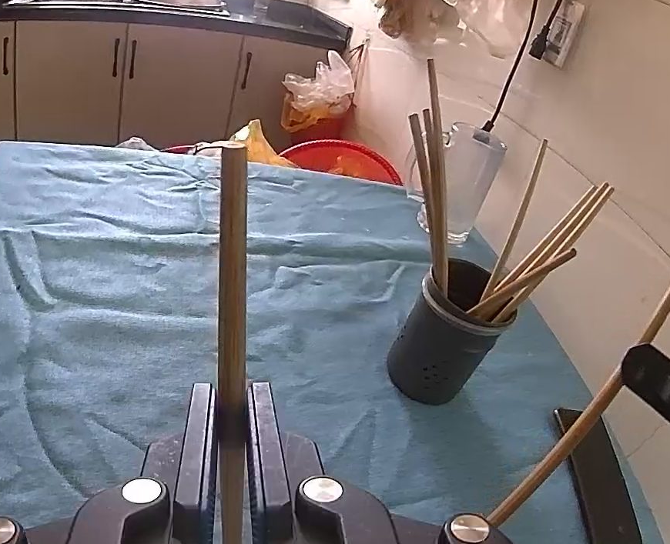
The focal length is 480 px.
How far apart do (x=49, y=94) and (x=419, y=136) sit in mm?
1411

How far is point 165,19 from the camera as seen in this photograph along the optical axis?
1241 mm

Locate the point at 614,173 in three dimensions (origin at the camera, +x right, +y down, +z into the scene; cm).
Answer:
(41.5, -13.8, 59.3)

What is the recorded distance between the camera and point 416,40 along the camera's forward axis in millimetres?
1075

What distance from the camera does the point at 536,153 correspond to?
2.431ft

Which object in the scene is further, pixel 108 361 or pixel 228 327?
pixel 108 361

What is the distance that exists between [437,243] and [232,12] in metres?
1.47

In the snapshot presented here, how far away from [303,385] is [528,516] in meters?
0.22

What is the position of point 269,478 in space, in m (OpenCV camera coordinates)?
(-0.011, 0.038, 0.082)

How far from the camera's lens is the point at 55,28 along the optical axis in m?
1.13

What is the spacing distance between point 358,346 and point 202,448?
34.2 cm

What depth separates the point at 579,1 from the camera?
0.61 meters

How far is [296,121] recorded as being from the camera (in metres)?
1.37

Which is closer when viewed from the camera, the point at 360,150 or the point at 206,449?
the point at 206,449

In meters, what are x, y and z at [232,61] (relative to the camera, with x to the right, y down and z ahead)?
(-0.306, -0.679, 1.392)

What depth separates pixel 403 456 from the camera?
34.4cm

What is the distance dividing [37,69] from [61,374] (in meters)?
1.36

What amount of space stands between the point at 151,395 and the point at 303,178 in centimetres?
42.8

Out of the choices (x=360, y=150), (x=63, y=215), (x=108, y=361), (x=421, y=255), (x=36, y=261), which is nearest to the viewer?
(x=108, y=361)

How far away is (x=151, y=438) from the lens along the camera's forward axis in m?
0.28

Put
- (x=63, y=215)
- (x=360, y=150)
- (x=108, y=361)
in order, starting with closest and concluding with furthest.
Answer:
1. (x=108, y=361)
2. (x=63, y=215)
3. (x=360, y=150)

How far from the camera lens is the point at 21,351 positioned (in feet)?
0.96
